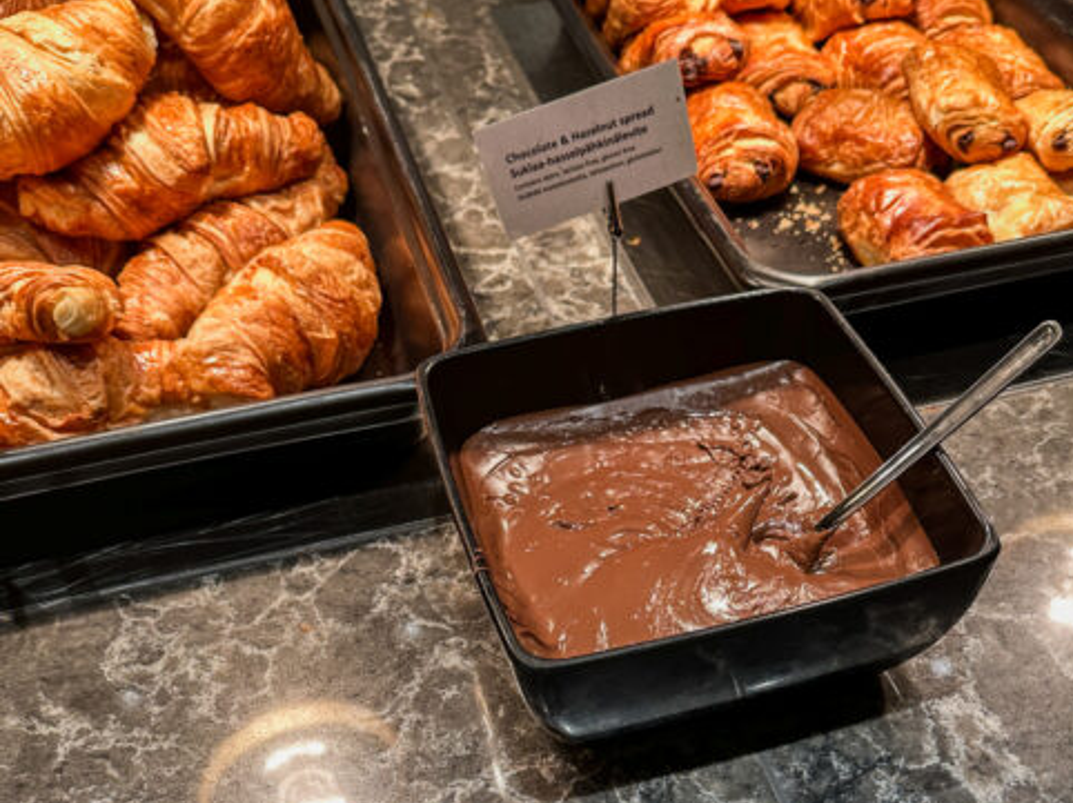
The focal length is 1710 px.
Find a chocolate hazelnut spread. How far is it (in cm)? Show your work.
Location: (680, 510)
Edges: (475, 528), (898, 488)
Apparent size = √((898 - 475)² + (528 - 488)²) = 425 px
Actual size ≈ 16.5 cm
Distance from the camera = focal length × actual size / apparent size = 1710 × 16.5 / 425 = 66.4 cm
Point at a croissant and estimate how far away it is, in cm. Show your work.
Location: (172, 167)
Edges: (21, 207), (317, 127)
Apparent size = √((317 - 21)² + (207 - 127)²) = 307 px
Actual size ≈ 14.4 cm
Distance from the camera = focal length × actual size / apparent size = 1710 × 14.4 / 307 = 80.2 cm
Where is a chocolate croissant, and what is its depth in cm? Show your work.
Location: (907, 219)
Edges: (840, 212), (987, 225)
Apparent size = √((987 - 840)² + (225 - 212)²) = 148 px
Actual size ≈ 7.5 cm
Distance from the camera = focal length × actual size / apparent size = 1710 × 7.5 / 148 = 86.7 cm
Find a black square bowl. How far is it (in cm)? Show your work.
Location: (758, 637)
Edges: (432, 361), (949, 628)
Apparent size = √((949 - 432)² + (628 - 361)²) = 582 px
Actual size ≈ 22.1 cm
Distance from the camera = focal length × actual size / apparent size = 1710 × 22.1 / 582 = 64.9 cm
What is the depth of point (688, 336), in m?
0.713
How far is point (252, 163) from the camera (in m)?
0.830
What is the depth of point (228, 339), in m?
0.752
